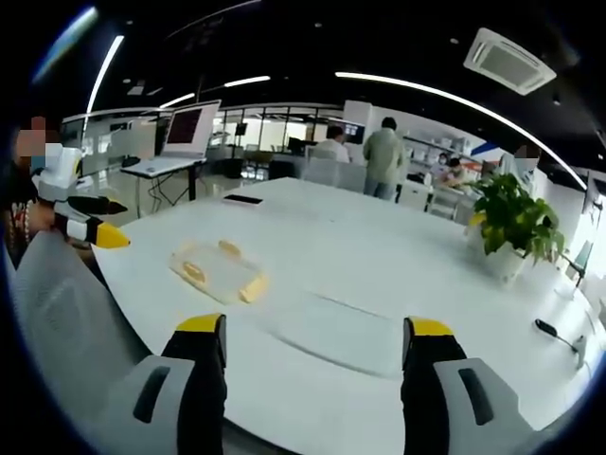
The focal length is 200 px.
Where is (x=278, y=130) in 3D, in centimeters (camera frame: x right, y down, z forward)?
(-93.6, -298.3, 538.2)

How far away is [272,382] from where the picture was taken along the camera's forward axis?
170 millimetres

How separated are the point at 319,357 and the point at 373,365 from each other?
7.0cm

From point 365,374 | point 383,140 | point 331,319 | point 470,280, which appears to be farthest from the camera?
point 383,140

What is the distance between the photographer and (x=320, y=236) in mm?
535

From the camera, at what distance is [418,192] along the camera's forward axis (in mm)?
2813

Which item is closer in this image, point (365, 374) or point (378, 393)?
point (378, 393)

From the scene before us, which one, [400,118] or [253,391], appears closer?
[253,391]

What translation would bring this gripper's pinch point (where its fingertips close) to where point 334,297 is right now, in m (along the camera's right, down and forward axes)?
(0.029, 0.055, 0.193)

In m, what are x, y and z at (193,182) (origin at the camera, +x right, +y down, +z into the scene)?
(-0.561, -0.232, 0.828)

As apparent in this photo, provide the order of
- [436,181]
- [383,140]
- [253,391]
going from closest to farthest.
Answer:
[253,391]
[383,140]
[436,181]

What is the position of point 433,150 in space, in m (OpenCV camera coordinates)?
(3.692, -2.421, 4.858)

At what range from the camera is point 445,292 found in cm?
35.5

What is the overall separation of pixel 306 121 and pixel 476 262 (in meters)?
5.79

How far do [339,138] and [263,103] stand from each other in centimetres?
390.5

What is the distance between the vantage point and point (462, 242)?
2.246 ft

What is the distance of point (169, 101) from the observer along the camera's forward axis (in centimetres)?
400.8

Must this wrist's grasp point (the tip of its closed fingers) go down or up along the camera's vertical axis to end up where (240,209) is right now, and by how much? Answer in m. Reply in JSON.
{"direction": "up", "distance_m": 0.124}

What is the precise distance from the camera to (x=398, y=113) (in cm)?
469.2

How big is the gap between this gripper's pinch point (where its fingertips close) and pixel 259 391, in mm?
134

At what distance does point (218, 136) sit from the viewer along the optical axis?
15.985ft

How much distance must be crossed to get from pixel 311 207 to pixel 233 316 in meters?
0.57

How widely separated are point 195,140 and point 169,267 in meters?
0.60

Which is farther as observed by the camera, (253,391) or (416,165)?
(416,165)

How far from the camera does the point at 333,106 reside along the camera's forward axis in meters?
4.93

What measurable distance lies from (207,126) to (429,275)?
0.89 m

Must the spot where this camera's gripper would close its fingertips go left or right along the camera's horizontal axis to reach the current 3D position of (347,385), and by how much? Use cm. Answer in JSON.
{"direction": "right", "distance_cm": 3.1}
